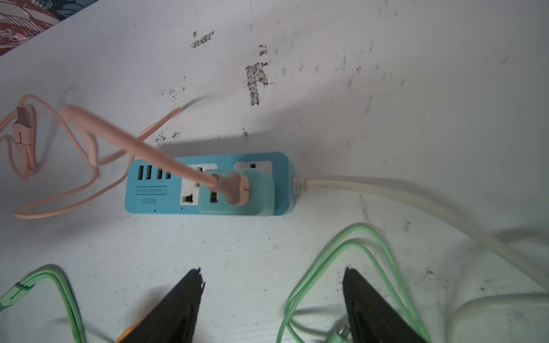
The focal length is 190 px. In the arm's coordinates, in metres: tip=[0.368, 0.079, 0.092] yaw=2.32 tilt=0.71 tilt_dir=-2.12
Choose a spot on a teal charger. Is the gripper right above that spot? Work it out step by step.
Teal charger: pixel (256, 196)
Going straight down, the gripper lands at: (294, 250)
Gap right in the image ≈ -0.011 m
Gap up in the image ≈ 0.039 m
Image right, in the arm's axes = (cos(yaw), sin(yaw)) = (cos(2.32), sin(2.32)) = (-0.681, 0.732)
Image up, in the arm's axes = (-sin(yaw), cos(yaw)) = (-0.732, -0.681)
Move = gap right * image right + gap up * image up = -0.011 * (-0.681, 0.732) + 0.039 * (-0.732, -0.681) = (-0.021, -0.035) m
Target = tip + move = (0.368, 0.079) + (-0.021, -0.035) = (0.347, 0.044) m
Distance to move = sqrt((-0.021)^2 + (-0.035)^2) = 0.041 m
Lined up (within 0.02 m)? 0.041 >= 0.02, so no
